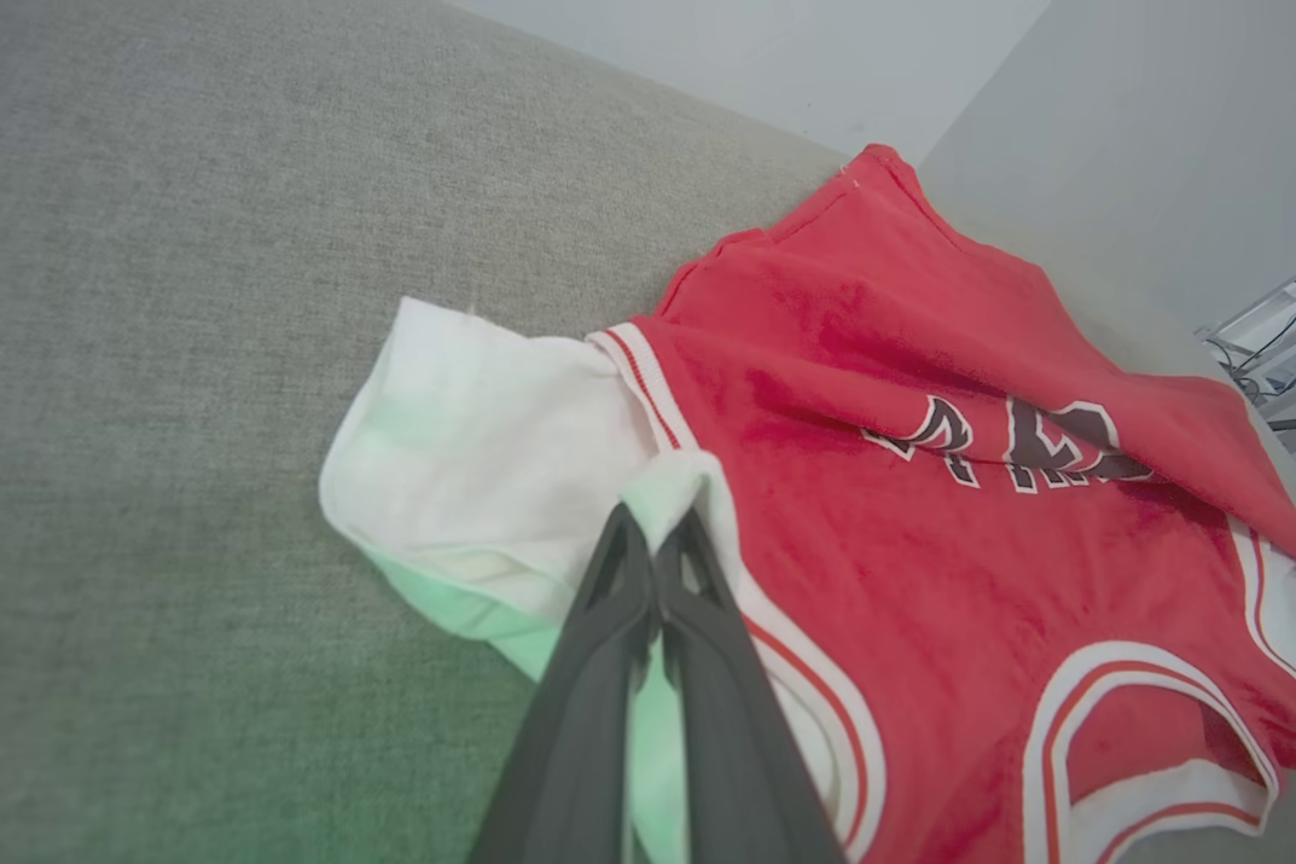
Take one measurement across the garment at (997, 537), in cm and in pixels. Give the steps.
Actual size ≈ 23.7 cm
Edge pixels: (793, 213), (1178, 826)
Size in pixels = √((1178 - 793)² + (826 - 213)²) = 724 px
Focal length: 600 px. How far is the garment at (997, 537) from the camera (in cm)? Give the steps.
Distance = focal length · actual size / size in pixels = 600 · 23.7 / 724 = 19.6 cm
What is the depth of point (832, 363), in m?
0.20
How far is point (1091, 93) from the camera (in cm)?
68.7
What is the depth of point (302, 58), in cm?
19.2
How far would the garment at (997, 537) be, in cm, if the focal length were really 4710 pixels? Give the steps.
Distance = focal length · actual size / size in pixels = 4710 · 23.7 / 724 = 154.2 cm
